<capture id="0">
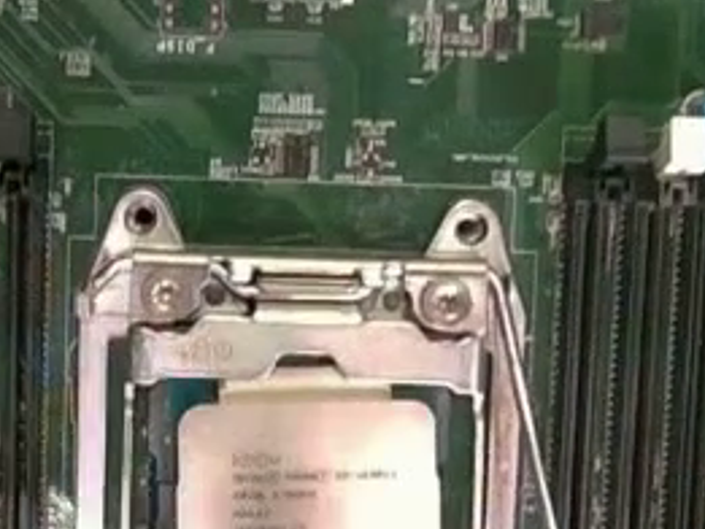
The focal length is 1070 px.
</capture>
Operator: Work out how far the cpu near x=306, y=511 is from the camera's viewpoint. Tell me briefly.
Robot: Roughly 18.0 cm from the viewpoint.
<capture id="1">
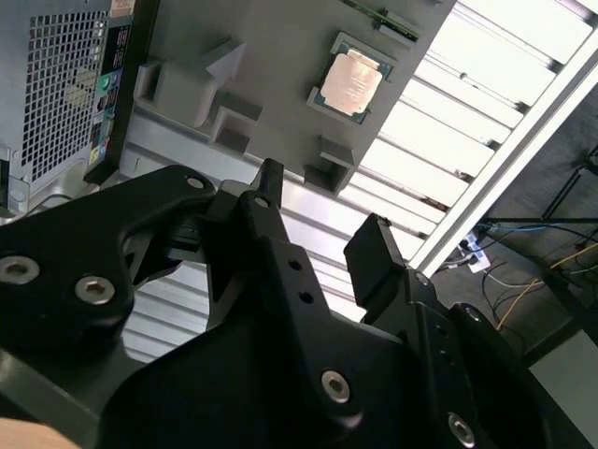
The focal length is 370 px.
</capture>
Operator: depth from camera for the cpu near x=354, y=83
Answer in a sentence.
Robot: It's 31.3 cm away.
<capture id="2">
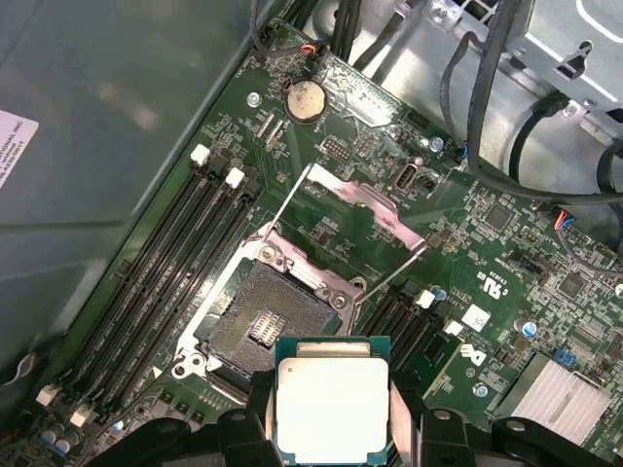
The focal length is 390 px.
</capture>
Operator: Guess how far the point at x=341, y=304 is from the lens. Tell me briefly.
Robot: Around 20.9 cm.
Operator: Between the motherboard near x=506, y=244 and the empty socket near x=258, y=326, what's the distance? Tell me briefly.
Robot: Best guess: 14.7 cm.
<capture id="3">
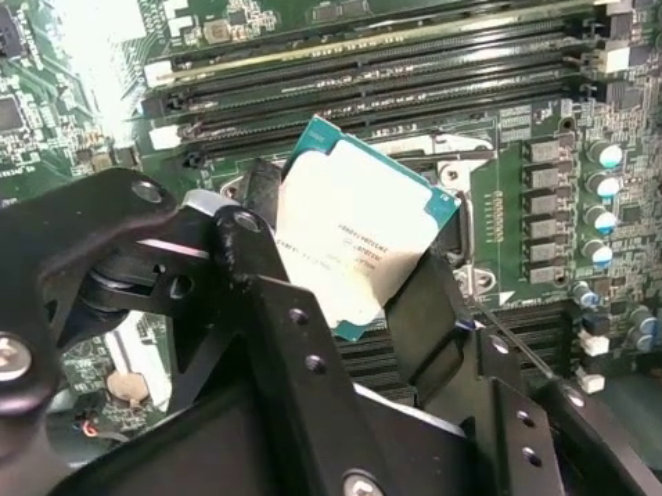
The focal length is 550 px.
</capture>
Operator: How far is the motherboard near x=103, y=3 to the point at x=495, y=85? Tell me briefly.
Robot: Best guess: 13.7 cm.
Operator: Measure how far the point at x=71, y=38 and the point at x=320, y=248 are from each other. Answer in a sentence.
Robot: My estimate is 11.8 cm.
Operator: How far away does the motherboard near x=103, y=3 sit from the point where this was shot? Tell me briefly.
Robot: Depth: 18.0 cm.
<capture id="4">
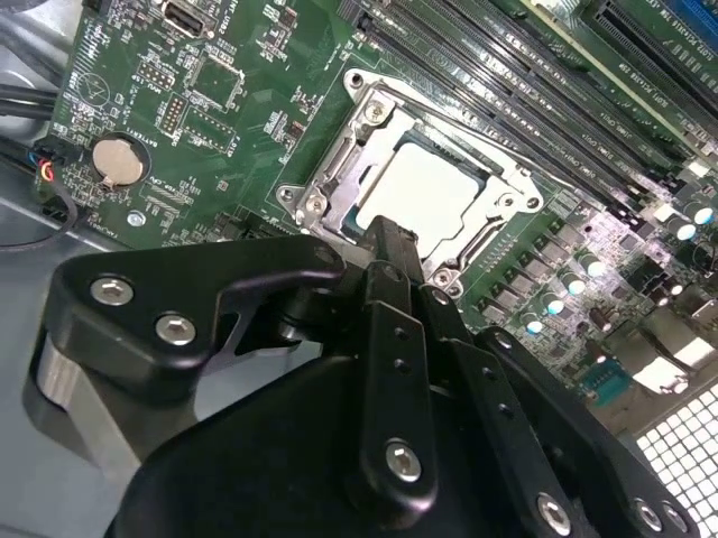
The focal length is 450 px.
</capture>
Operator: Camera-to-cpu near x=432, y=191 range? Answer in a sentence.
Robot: The depth is 18.8 cm.
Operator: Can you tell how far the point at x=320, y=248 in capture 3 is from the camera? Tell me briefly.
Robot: 14.6 cm from the camera.
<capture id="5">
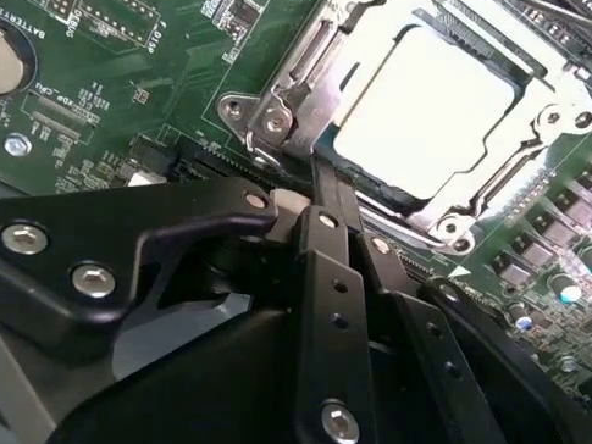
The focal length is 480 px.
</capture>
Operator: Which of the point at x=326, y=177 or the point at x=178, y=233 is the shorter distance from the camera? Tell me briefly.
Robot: The point at x=178, y=233, I think.
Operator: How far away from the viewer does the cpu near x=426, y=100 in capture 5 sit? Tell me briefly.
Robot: Approximately 14.0 cm.
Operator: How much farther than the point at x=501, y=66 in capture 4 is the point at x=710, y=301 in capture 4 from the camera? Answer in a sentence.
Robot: The point at x=710, y=301 in capture 4 is 4.2 cm farther back.
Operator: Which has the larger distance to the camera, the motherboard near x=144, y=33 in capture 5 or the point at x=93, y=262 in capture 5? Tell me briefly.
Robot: the motherboard near x=144, y=33 in capture 5
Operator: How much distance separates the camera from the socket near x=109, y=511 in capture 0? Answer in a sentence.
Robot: It's 18.2 cm away.
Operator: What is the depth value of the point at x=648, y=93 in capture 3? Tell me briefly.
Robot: 20.3 cm from the camera.
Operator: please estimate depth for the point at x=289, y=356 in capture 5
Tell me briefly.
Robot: 7.5 cm.
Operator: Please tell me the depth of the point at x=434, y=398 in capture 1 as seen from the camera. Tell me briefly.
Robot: Around 6.9 cm.
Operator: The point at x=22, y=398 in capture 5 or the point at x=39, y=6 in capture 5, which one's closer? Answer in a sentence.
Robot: The point at x=22, y=398 in capture 5 sits closer.
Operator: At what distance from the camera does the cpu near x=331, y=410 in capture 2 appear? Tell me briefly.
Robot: Looks like 14.2 cm.
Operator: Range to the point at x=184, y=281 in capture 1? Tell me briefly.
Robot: Somewhere near 46.7 cm.
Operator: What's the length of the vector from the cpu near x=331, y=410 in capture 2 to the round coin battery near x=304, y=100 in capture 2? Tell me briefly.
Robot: Approximately 14.9 cm.
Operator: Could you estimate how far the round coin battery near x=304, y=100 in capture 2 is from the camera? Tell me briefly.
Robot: About 20.2 cm.
